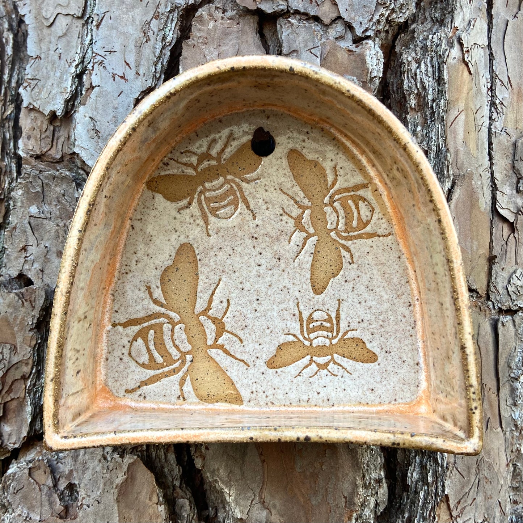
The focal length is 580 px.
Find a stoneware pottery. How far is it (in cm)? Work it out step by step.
Position in the image: (264, 275)
Opposite edges: (63, 260), (464, 291)
Apparent span = √((464 - 63)² + (291 - 260)²) = 402 px
Physical span ≈ 13.0 cm
Distance = focal length · physical span / apparent span = 580 · 13.0 / 402 = 18.8 cm
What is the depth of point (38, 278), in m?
0.197
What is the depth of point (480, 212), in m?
0.198
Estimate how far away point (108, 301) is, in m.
0.186
